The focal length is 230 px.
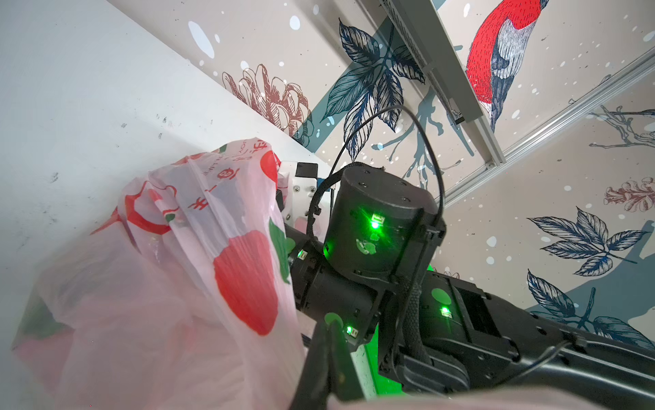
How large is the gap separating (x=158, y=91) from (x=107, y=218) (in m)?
0.243

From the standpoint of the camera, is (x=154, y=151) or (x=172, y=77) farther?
(x=172, y=77)

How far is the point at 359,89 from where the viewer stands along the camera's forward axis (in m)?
0.624

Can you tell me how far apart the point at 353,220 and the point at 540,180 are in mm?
926

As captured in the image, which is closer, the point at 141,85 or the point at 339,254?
the point at 339,254

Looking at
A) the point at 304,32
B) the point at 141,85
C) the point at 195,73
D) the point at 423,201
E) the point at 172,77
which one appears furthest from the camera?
the point at 304,32

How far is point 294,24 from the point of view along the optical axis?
50.0cm

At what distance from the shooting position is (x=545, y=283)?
656 millimetres

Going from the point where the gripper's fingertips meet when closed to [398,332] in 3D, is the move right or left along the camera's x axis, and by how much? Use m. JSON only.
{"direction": "right", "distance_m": 0.046}

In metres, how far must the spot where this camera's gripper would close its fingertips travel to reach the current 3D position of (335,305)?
0.073

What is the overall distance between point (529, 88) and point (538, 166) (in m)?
0.242

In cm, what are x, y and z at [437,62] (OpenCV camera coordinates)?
(21.2, -24.5, 43.9)

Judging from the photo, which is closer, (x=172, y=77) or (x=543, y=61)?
(x=172, y=77)

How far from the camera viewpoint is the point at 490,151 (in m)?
0.790

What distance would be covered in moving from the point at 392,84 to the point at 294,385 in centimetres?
67.1

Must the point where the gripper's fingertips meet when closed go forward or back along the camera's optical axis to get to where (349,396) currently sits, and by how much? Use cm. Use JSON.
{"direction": "back", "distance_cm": 3.4}

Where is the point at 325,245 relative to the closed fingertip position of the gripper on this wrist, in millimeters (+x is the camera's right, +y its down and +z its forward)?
(0, -21, 65)

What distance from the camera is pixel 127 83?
1.112 feet

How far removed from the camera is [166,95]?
15.16 inches

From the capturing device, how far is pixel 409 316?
0.147 meters

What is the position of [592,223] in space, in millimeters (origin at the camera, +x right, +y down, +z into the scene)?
(735, 62, 634)

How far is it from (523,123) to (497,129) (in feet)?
0.286

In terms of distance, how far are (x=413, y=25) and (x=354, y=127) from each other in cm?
31.7

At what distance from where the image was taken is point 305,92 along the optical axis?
0.600 metres

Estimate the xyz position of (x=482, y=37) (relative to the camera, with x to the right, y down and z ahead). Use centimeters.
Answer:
(40.0, -38.7, 58.7)

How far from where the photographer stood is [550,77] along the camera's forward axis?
0.684 meters

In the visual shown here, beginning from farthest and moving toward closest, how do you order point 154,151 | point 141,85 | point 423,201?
point 141,85
point 154,151
point 423,201
